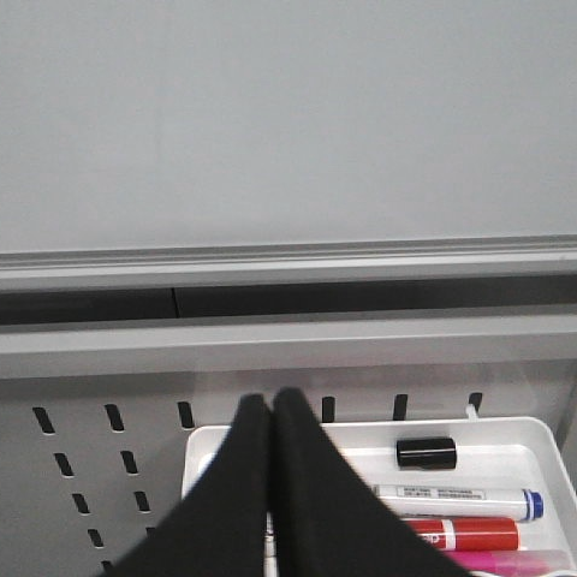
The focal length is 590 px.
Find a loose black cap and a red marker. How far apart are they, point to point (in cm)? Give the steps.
Loose black cap: pixel (426, 453), depth ≈ 31.9 cm
Red marker: pixel (464, 533), depth ≈ 28.4 cm
Offset in the image plane ≈ 2.8 cm
Depth offset = 31.9 − 28.4 = 3.5 cm
Total distance = √(offset in the image plane² + depth offset²) = √(2.8² + 3.5²) = 4.5 cm
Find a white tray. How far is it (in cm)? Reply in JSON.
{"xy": [557, 464], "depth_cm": 30.8}
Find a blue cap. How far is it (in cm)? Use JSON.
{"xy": [536, 505], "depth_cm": 29.9}
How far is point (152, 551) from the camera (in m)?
0.066
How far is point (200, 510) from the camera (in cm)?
7.4
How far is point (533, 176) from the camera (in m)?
0.231
